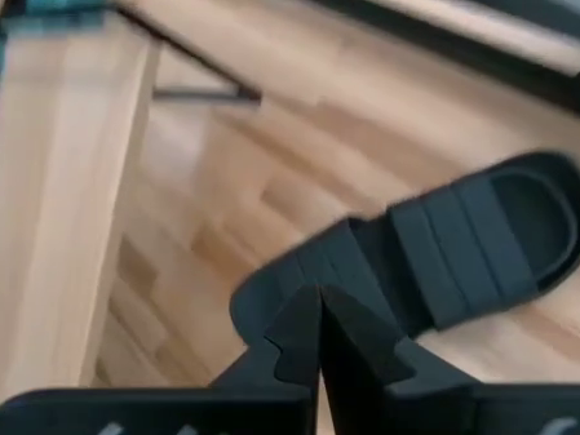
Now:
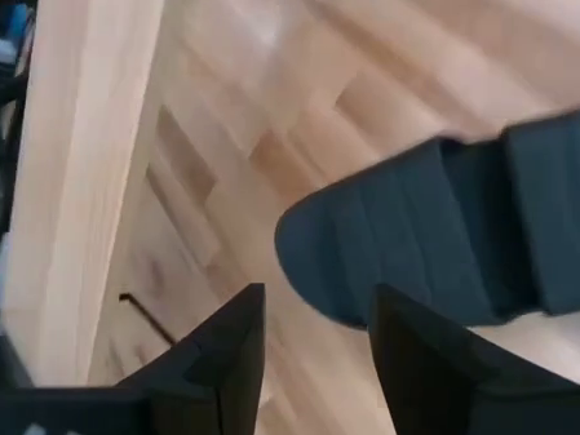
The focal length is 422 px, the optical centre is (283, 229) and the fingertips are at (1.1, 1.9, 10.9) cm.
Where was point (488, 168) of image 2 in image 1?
[383, 236]
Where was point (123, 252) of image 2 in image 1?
[96, 335]
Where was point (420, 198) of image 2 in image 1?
[343, 262]
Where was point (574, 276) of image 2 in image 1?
[447, 301]
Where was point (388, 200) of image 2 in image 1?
[321, 267]
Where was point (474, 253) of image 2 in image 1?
[385, 295]
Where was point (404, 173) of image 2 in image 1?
[327, 244]
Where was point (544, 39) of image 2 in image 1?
[400, 145]
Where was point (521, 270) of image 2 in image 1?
[415, 303]
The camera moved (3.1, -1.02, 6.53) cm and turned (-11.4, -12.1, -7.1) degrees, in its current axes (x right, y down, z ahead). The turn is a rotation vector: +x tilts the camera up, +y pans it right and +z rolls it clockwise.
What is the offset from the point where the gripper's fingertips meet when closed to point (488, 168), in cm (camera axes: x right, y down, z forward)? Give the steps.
Same point in image 1: (383, 236)
Lens distortion: small
With the camera's turn undone = (383, 236) rotated by (11.4, 12.1, 7.1) degrees = (490, 168)
Disparity in x = 490 − 488 = 2 px, too small to triangulate
Estimated depth ≈ 20.2 cm
Right of the camera = (x − centre x) × depth / focal length = (488 − 283) × 20.2 / 422 = 9.8 cm
Down from the camera = (y − centre y) × depth / focal length = (168 − 229) × 20.2 / 422 = -2.9 cm
From the fingertips = (right, down, depth) − fingertips = (9.8, -2.9, 20.2) − (1.1, 1.9, 10.9) = (8.7, -4.8, 9.3) cm
Between the fingers? no
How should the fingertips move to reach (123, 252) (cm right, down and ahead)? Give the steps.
Same point in image 1: (96, 335)
Lens distortion: small
With the camera's turn undone = (96, 335) rotated by (11.4, 12.1, 7.1) degrees = (192, 228)
Disparity in x = 192 − 123 = 69 px
Pixels from centre = 192 − 283 = -91 px
Depth = (focal length × move right − pixels from centre × move ahead) / disparity = (422 × 3.1 − (-91) × 6.53) / 69 = (1308.2 − (-594.23)) / 69 = 1902.43 / 69 = 27.6 cm
Right of the camera = (x − centre x) × depth / focal length = (123 − 283) × 27.6 / 422 = -10.5 cm
Down from the camera = (y − centre y) × depth / focal length = (252 − 229) × 27.6 / 422 = 1.5 cm
From the fingertips = (right, down, depth) − fingertips = (-10.5, 1.5, 27.6) − (1.1, 1.9, 10.9) = (-11.6, -0.4, 16.7) cm
Between the fingers? no
